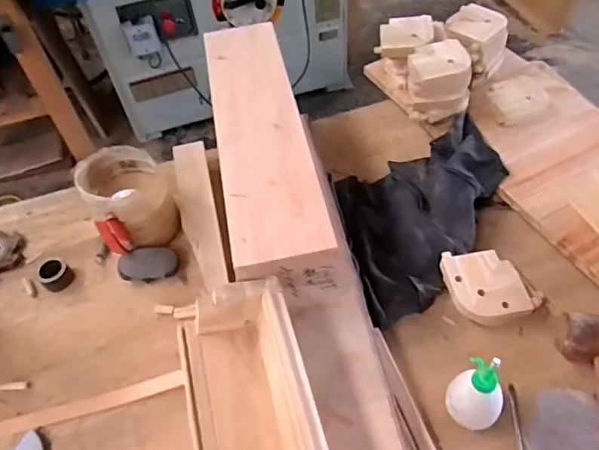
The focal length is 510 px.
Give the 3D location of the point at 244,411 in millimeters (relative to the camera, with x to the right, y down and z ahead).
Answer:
(-61, 208, 565)

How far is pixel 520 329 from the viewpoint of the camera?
695 millimetres

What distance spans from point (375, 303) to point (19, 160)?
75.83 inches

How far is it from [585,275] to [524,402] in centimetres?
20.0

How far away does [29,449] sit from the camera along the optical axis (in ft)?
2.092

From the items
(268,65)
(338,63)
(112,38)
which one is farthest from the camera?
(338,63)

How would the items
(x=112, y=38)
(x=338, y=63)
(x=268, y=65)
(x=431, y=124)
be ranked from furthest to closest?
(x=338, y=63)
(x=112, y=38)
(x=431, y=124)
(x=268, y=65)

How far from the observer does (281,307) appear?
57.3cm

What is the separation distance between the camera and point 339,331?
64.2 centimetres

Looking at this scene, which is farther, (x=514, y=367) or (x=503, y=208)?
(x=503, y=208)

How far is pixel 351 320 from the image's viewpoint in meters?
0.649

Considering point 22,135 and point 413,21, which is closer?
point 413,21

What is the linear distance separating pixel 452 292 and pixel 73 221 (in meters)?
0.631

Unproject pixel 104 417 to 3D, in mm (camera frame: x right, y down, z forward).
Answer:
(-257, 253, 668)

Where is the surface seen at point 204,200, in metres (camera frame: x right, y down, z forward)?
(-0.156, -0.040, 0.832)

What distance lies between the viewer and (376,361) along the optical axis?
615mm

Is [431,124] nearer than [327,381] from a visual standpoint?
No

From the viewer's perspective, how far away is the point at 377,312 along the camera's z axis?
2.298 feet

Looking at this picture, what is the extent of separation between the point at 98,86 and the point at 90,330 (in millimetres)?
1788

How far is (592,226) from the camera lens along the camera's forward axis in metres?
0.735

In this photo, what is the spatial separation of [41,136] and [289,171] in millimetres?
1808

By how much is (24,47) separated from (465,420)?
1674mm

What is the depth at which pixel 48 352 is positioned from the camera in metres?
0.720
